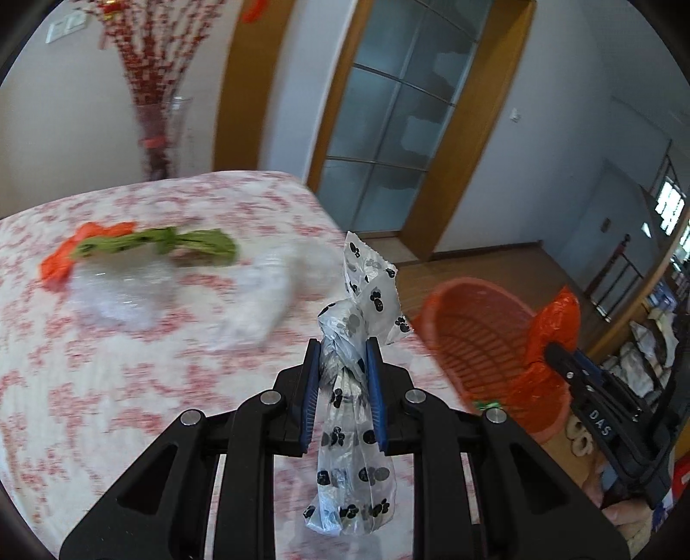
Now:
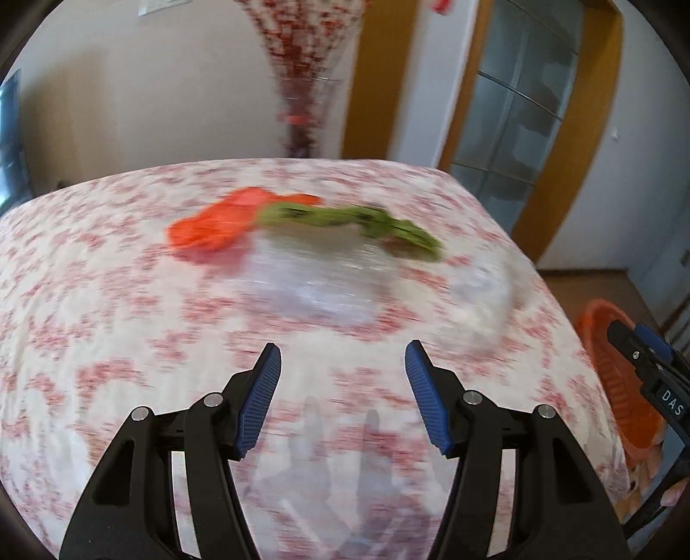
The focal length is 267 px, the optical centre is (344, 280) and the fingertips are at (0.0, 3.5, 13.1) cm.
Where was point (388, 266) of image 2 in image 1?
[167, 277]
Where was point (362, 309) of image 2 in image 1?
[146, 316]
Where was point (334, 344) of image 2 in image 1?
[125, 346]
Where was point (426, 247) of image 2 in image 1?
[217, 253]
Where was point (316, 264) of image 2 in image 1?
[110, 284]
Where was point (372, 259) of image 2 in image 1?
[155, 273]
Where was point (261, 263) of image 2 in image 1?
[79, 288]
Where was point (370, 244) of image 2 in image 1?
[158, 260]
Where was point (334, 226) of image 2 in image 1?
[125, 250]
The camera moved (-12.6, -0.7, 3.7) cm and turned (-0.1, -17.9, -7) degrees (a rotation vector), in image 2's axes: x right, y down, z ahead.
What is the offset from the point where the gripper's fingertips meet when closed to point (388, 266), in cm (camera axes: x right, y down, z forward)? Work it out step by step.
In image 1: (167, 277)
Lens distortion: too large to triangulate
Depth ≈ 21.0 cm
Right of the camera = (x − centre x) × depth / focal length = (388 − 344) × 21.0 / 267 = 3.5 cm
Down from the camera = (y − centre y) × depth / focal length = (266 − 280) × 21.0 / 267 = -1.1 cm
Offset = (right, down, depth) − fingertips = (3.5, -1.1, 21.0) − (0.0, 3.5, 13.1) = (3.5, -4.6, 7.9) cm
Would the fingertips close on that exact spot? no
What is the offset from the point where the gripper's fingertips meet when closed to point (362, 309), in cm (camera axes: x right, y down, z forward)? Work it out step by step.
In image 1: (146, 316)
Lens distortion: too large to triangulate
Depth ≈ 20.3 cm
Right of the camera = (x − centre x) × depth / focal length = (362 − 344) × 20.3 / 267 = 1.4 cm
Down from the camera = (y − centre y) × depth / focal length = (309 − 280) × 20.3 / 267 = 2.2 cm
Offset = (right, down, depth) − fingertips = (1.4, 2.2, 20.3) − (0.0, 3.5, 13.1) = (1.4, -1.3, 7.2) cm
Would the fingertips close on that exact spot? no
